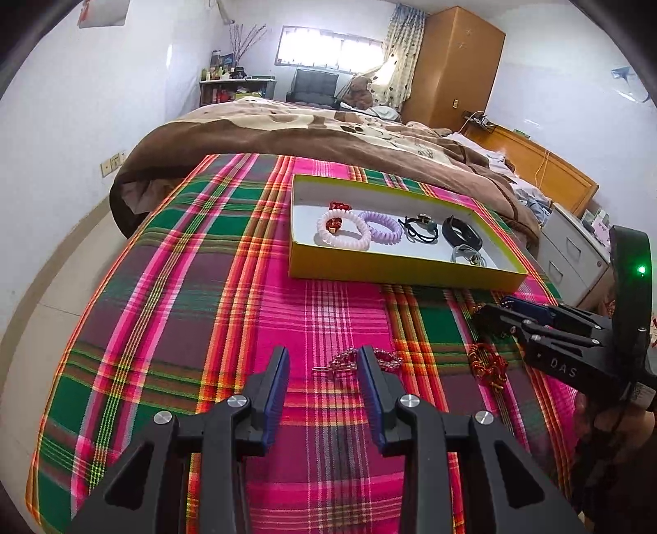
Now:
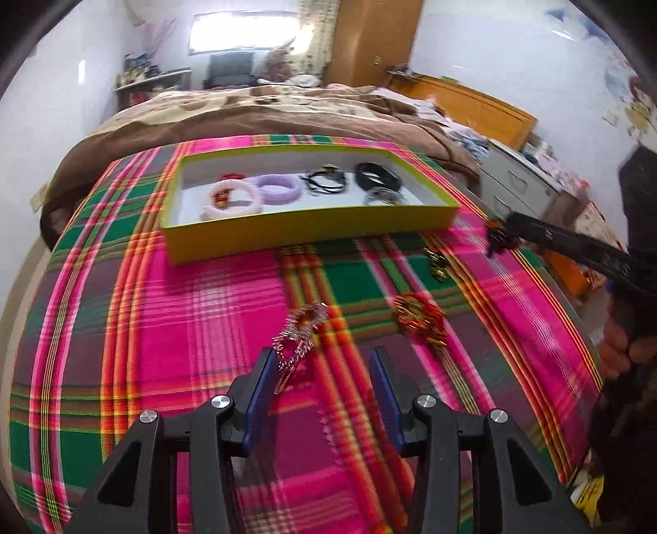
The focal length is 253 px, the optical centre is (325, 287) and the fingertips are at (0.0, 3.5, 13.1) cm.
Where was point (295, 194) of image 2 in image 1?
[396, 236]
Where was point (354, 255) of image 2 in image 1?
[443, 303]
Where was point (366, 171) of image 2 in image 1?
[453, 225]
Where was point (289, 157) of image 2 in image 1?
[390, 199]
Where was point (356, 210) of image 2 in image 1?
[448, 265]
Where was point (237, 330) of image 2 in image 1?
[348, 348]
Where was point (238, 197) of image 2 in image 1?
[348, 228]
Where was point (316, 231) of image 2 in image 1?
[415, 277]
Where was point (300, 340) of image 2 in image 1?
[401, 366]
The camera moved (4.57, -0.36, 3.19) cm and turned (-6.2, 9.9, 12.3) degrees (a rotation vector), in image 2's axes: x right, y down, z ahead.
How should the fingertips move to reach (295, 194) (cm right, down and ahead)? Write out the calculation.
Match in image 1: (396, 236)
Lens distortion: too large to triangulate
Depth by eye ≈ 23.8 cm
Right of the camera ≈ -3.0 cm
Down from the camera ≈ -9.3 cm
From the fingertips = (right, down, depth) - fingertips = (-3.0, -9.3, 23.8) - (0.0, 3.5, 13.1) = (-3.0, -12.8, 10.7) cm
Between the fingers? no
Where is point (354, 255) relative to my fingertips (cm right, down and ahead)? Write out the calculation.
Match in image 1: (443, 303)
Lens distortion: too large to triangulate
Depth by eye ≈ 20.1 cm
Right of the camera = (x - centre x) * depth / focal length = (354 - 325) * 20.1 / 253 = 2.3 cm
Down from the camera = (y - centre y) * depth / focal length = (255 - 287) * 20.1 / 253 = -2.5 cm
From the fingertips = (right, down, depth) - fingertips = (2.3, -2.5, 20.1) - (0.0, 3.5, 13.1) = (2.3, -6.0, 7.0) cm
Between the fingers? no
